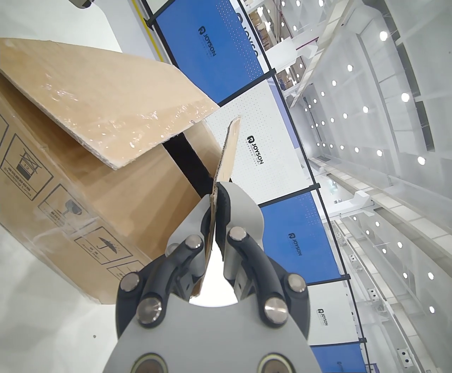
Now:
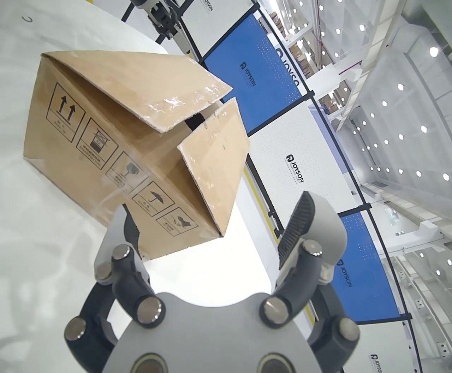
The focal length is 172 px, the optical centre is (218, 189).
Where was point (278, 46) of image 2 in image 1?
[238, 10]
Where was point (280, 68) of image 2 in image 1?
[240, 35]
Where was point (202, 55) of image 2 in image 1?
[154, 12]
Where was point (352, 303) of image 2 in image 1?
[301, 264]
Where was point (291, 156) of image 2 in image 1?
[251, 137]
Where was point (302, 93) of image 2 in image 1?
[263, 69]
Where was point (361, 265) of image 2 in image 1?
[309, 232]
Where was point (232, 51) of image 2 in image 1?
[187, 11]
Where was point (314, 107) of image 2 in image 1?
[275, 85]
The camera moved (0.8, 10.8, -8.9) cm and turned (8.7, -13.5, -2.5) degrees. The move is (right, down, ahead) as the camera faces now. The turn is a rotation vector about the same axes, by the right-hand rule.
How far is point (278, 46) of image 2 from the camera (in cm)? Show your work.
In image 1: (238, 10)
Lens distortion: too large to triangulate
Estimated depth ~ 207.9 cm
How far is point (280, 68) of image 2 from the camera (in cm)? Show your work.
In image 1: (240, 35)
Lens distortion: too large to triangulate
Estimated depth ~ 212.7 cm
